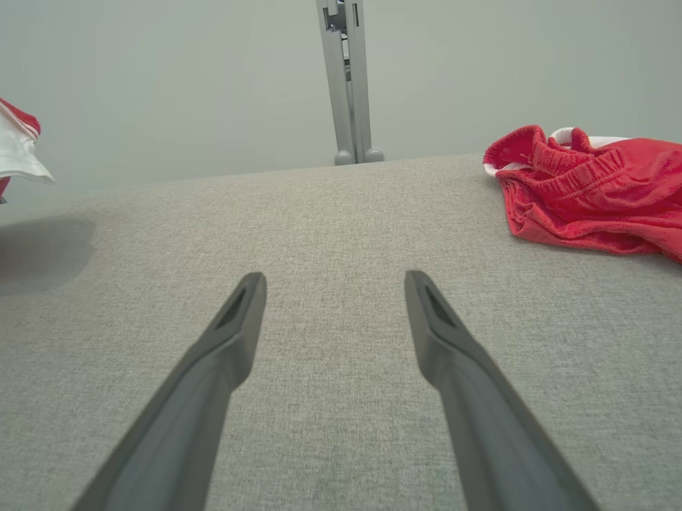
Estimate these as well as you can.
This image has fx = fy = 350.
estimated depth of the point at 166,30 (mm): 637
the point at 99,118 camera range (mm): 750
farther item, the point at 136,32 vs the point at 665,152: point at 136,32
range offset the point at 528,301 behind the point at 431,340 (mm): 133
